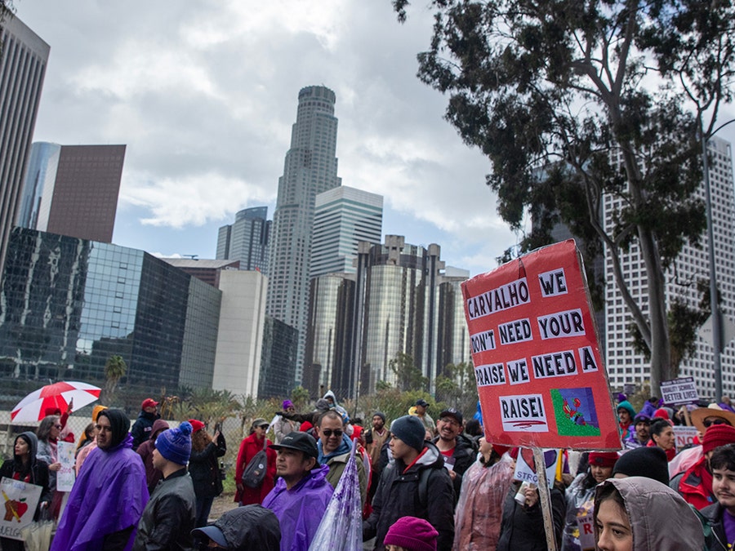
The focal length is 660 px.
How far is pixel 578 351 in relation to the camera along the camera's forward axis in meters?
3.30

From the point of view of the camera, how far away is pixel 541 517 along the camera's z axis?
4.06 m

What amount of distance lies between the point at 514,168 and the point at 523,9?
4.68 metres

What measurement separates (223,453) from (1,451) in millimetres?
20653

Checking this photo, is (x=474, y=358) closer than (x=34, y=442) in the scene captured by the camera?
Yes

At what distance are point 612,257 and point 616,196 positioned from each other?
8.78 ft

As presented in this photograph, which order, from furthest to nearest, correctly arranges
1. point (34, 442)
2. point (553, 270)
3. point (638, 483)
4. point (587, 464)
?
1. point (34, 442)
2. point (587, 464)
3. point (553, 270)
4. point (638, 483)

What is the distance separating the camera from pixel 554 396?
3450mm

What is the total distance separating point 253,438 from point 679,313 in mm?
17240

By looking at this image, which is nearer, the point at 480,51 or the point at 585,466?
the point at 585,466

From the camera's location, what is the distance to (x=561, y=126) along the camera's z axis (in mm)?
19555

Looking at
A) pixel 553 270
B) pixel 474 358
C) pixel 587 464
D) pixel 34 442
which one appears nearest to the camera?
pixel 553 270

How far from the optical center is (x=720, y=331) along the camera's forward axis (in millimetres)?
14868

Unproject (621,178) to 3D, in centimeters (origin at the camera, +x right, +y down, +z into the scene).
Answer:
(776, -297, 1986)

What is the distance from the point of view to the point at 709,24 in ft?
58.4

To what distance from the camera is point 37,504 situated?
578cm

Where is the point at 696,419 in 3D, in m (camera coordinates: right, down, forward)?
(3.78, 1.66, 7.45)

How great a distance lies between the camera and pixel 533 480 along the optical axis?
420 cm

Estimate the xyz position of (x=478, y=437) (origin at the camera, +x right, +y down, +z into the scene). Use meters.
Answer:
(1.37, 2.00, 8.07)

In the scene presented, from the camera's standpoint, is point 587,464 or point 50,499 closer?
point 587,464

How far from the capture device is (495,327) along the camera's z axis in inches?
156

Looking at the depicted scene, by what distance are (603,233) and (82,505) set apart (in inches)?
666

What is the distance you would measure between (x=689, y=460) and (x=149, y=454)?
5188 mm
